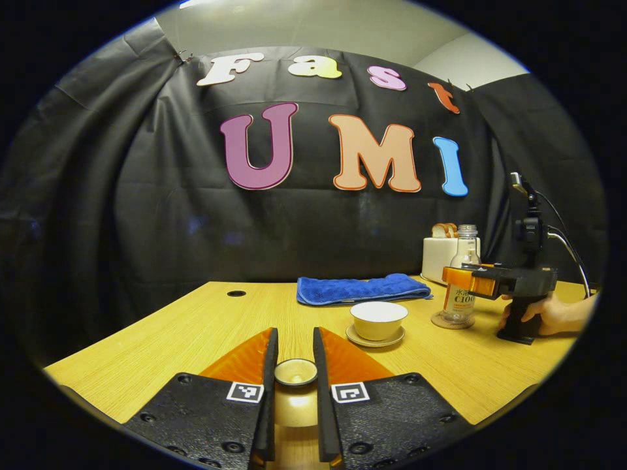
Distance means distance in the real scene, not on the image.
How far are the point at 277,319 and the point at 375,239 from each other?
17.92 inches

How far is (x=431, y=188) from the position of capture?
70.3cm

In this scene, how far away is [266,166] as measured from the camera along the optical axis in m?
0.612

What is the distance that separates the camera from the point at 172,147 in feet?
1.882

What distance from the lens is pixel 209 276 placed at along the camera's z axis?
2.145ft

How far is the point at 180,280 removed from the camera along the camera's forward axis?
1.967 ft

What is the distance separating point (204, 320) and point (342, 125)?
770 millimetres

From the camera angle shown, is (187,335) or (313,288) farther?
(313,288)

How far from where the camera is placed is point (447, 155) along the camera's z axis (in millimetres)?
711

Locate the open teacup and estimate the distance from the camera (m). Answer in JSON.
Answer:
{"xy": [377, 319], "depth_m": 0.261}

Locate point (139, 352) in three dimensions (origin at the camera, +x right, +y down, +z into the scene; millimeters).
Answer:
(-243, 190, 171)

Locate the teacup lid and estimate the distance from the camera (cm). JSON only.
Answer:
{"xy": [296, 372], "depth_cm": 8.8}

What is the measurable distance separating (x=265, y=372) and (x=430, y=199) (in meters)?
0.819

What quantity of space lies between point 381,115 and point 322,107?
0.238 meters

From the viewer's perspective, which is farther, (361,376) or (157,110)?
(157,110)

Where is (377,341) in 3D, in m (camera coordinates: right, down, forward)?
(0.099, 0.178, 0.263)

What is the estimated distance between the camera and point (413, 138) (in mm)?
689

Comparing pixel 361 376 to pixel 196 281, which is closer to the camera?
pixel 361 376

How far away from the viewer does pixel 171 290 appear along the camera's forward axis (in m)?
0.577
